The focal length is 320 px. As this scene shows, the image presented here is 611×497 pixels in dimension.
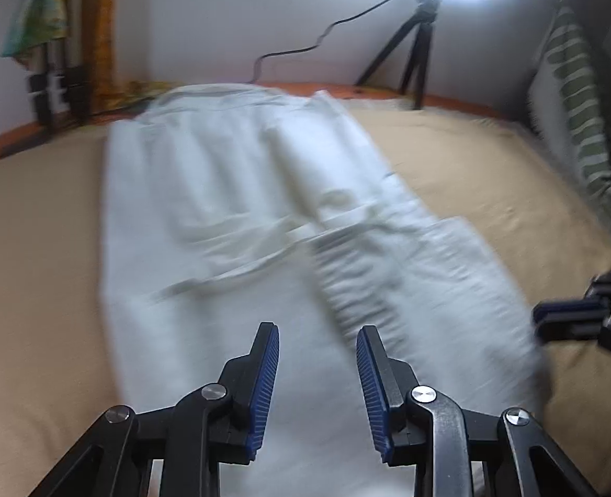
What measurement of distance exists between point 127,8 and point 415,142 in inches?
15.63

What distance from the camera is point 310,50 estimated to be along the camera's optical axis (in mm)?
409

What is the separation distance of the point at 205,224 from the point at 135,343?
88mm

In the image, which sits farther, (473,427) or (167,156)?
(167,156)

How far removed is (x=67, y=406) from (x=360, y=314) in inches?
6.78

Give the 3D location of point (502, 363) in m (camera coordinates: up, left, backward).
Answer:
(-0.078, -0.133, -0.177)

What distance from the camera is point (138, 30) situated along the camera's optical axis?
0.930ft

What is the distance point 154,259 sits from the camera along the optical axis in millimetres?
185

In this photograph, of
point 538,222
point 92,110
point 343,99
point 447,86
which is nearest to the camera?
point 92,110

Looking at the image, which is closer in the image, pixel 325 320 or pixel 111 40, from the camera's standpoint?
pixel 325 320

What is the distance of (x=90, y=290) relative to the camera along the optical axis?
168mm

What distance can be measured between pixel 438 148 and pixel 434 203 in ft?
0.416

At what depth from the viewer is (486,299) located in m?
0.212

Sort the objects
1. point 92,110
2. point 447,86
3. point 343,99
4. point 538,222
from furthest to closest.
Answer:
point 447,86
point 343,99
point 538,222
point 92,110

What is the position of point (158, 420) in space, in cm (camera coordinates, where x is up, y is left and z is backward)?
(-4.5, 3.9, -6.9)

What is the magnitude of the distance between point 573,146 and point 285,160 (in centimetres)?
77.2

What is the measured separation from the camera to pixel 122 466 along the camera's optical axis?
48mm

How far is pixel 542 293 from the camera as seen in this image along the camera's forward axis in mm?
248

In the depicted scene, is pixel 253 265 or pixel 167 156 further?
pixel 167 156

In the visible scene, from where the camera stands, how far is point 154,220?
20.4cm

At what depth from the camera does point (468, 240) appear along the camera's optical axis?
0.249 m

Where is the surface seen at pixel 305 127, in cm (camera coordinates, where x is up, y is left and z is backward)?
(12.5, 0.0, -31.6)

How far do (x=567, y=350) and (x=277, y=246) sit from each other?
27.0 centimetres
